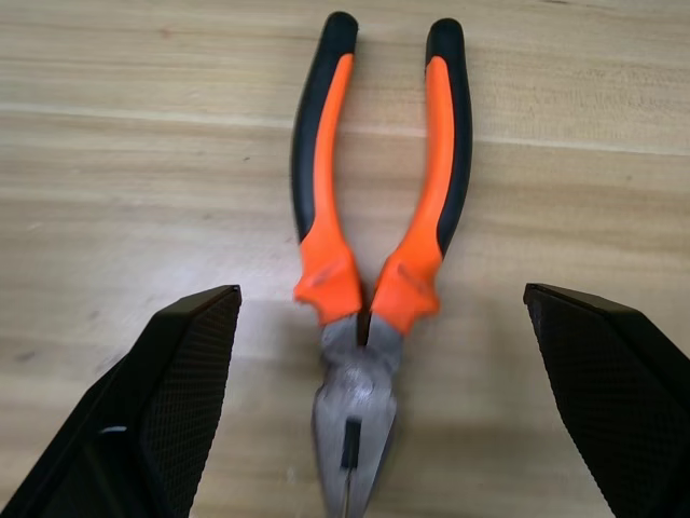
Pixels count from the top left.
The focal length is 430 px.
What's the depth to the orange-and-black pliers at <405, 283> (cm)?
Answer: Roughly 12.4 cm.
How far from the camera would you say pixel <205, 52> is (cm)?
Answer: Roughly 16.0 cm.
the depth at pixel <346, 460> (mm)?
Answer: Roughly 113 mm.
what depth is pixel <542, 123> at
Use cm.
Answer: Roughly 15.6 cm.
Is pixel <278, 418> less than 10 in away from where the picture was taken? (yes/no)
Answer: Yes.
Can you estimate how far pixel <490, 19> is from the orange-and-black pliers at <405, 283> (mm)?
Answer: Roughly 114 mm.
